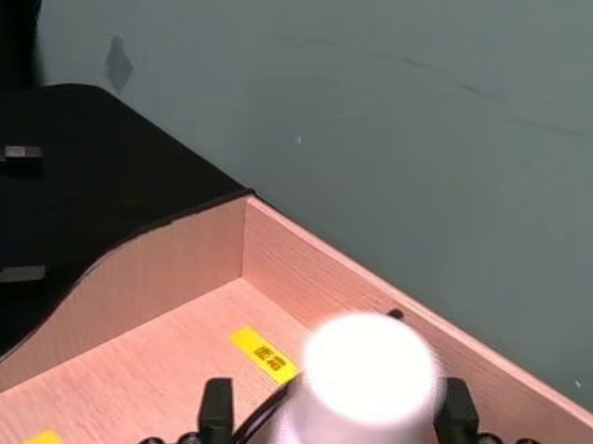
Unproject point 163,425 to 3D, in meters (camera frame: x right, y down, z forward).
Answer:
(-0.057, 0.087, 0.249)

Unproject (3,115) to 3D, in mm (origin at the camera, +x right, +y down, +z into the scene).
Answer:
(-346, -127, 685)

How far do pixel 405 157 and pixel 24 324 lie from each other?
0.299 meters

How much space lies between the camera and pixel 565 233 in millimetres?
359

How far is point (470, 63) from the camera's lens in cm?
37.0

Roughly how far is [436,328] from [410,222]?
221 mm

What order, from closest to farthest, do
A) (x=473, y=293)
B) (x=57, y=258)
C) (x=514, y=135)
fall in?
(x=514, y=135), (x=473, y=293), (x=57, y=258)

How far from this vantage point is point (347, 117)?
18.49 inches

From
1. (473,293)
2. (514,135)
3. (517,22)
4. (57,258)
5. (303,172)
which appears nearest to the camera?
(517,22)

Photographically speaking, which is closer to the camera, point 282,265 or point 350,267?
point 350,267

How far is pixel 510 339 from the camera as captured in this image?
41.9 centimetres

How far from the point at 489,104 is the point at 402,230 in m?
0.131

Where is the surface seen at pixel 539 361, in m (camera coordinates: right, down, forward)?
(0.172, 0.099, 0.405)

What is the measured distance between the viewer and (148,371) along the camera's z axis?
0.273 metres

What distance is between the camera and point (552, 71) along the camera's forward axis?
333mm

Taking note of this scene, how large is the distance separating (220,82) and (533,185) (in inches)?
13.31

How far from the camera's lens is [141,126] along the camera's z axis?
2.282ft

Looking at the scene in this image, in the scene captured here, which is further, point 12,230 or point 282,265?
point 12,230

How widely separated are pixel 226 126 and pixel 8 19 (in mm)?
460

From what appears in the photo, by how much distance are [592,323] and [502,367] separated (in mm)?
181

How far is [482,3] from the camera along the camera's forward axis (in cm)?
35.1

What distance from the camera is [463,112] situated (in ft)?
1.268

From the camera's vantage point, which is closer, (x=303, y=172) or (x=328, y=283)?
(x=328, y=283)
